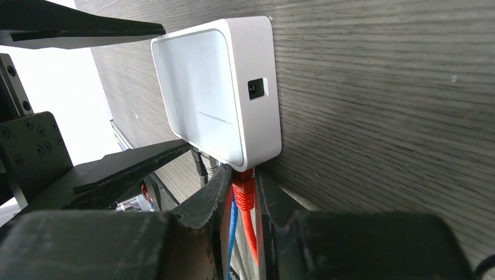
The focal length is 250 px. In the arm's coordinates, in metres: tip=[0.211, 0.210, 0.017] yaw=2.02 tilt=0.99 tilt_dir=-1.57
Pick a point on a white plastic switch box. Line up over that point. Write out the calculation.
White plastic switch box: at (213, 58)
Going straight down, the gripper lands at: (256, 164)
Error right in the picture ≈ -0.001 m
Error up in the picture ≈ 0.066 m
Picture right, in the arm's axes = (cos(yaw), sin(yaw)) = (cos(2.02), sin(2.02)) = (-0.434, 0.901)
Picture up, in the arm's axes = (-sin(yaw), cos(yaw)) = (-0.901, -0.434)
Move = error right × picture right + error up × picture up = -0.001 × (-0.434, 0.901) + 0.066 × (-0.901, -0.434) = (-0.059, -0.030) m
Target = tip + move = (0.211, 0.210) + (-0.059, -0.030) = (0.152, 0.180) m
Distance to move = √((-0.059)² + (-0.030)²) = 0.066 m
Already lined up (within 0.02 m)? 0.066 ≥ 0.02, so no
